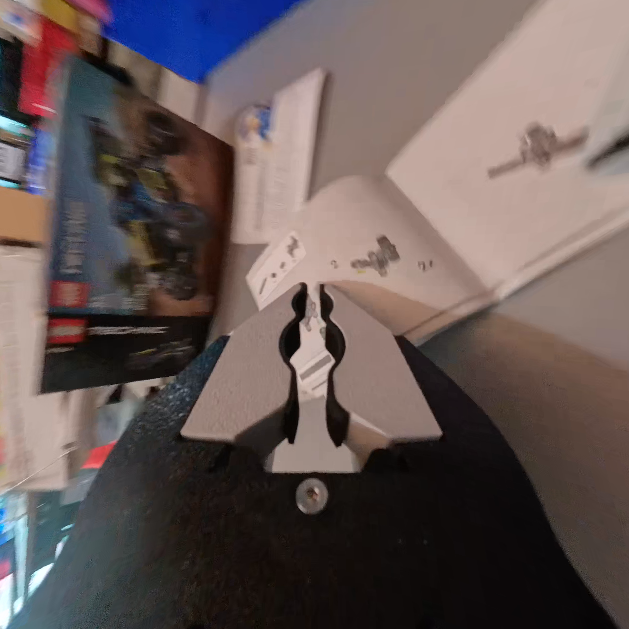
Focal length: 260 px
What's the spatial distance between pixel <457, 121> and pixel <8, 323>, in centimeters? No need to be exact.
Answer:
roughly 43 centimeters
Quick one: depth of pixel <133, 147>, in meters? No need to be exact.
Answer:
Pixel <133, 147> sits about 0.22 meters away.
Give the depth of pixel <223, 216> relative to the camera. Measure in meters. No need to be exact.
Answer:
It's roughly 0.29 meters from the lens.
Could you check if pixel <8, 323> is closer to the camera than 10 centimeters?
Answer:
no
